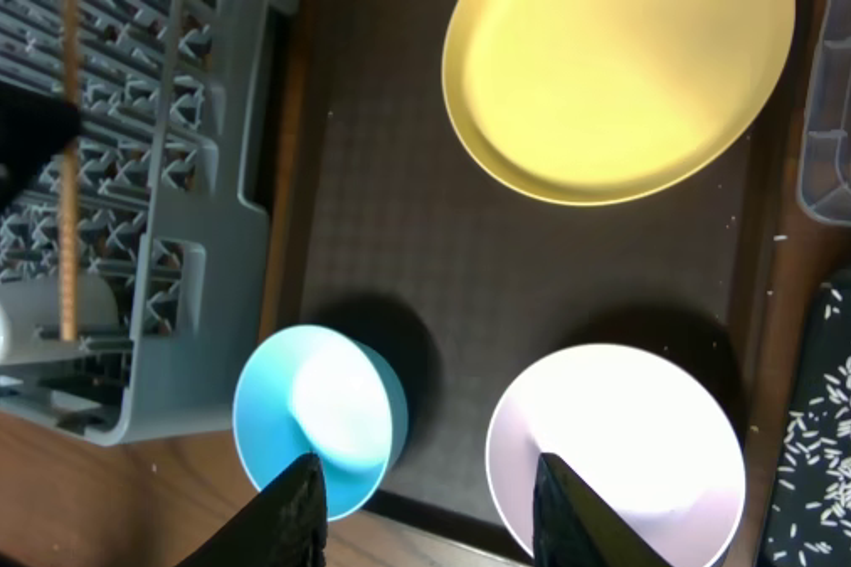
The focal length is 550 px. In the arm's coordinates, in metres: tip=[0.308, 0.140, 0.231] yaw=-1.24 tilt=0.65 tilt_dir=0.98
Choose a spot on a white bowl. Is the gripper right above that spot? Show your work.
White bowl: pixel (604, 406)
Going straight down, the gripper lands at: (594, 394)
Error right in the image ~ 0.005 m
Error up in the image ~ -0.006 m
Image right, in the arm's axes = (cos(yaw), sin(yaw)) = (cos(-1.24), sin(-1.24)) = (0.325, -0.946)
Image up, in the arm's axes = (-sin(yaw), cos(yaw)) = (0.946, 0.325)
Move = error right * image right + error up * image up = 0.005 * (0.325, -0.946) + (-0.006) * (0.946, 0.325) = (-0.004, -0.007) m
Goal = tip + move = (0.308, 0.140) + (-0.004, -0.007) = (0.304, 0.133) m
Distance to move = sqrt((-0.004)**2 + (-0.007)**2) = 0.008 m
Lined up (within 0.02 m)? 0.008 < 0.02, so yes
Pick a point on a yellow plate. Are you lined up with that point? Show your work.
Yellow plate: pixel (604, 91)
Going straight down, the gripper lands at: (594, 394)
Error right in the image ~ 0.007 m
Error up in the image ~ 0.173 m
Image right, in the arm's axes = (cos(yaw), sin(yaw)) = (cos(-1.24), sin(-1.24)) = (0.325, -0.946)
Image up, in the arm's axes = (-sin(yaw), cos(yaw)) = (0.946, 0.325)
Move = error right * image right + error up * image up = 0.007 * (0.325, -0.946) + 0.173 * (0.946, 0.325) = (0.166, 0.050) m
Goal = tip + move = (0.308, 0.140) + (0.166, 0.050) = (0.474, 0.190) m
Distance to move = sqrt(0.166**2 + 0.050**2) = 0.173 m
Lined up (within 0.02 m)? 0.173 >= 0.02, so no
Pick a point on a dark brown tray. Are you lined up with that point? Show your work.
Dark brown tray: pixel (470, 276)
Going straight down, the gripper lands at: (594, 394)
Error right in the image ~ -0.077 m
Error up in the image ~ 0.069 m
Image right, in the arm's axes = (cos(yaw), sin(yaw)) = (cos(-1.24), sin(-1.24)) = (0.325, -0.946)
Image up, in the arm's axes = (-sin(yaw), cos(yaw)) = (0.946, 0.325)
Move = error right * image right + error up * image up = -0.077 * (0.325, -0.946) + 0.069 * (0.946, 0.325) = (0.040, 0.095) m
Goal = tip + move = (0.308, 0.140) + (0.040, 0.095) = (0.348, 0.235) m
Distance to move = sqrt(0.040**2 + 0.095**2) = 0.103 m
Lined up (within 0.02 m)? 0.103 >= 0.02, so no
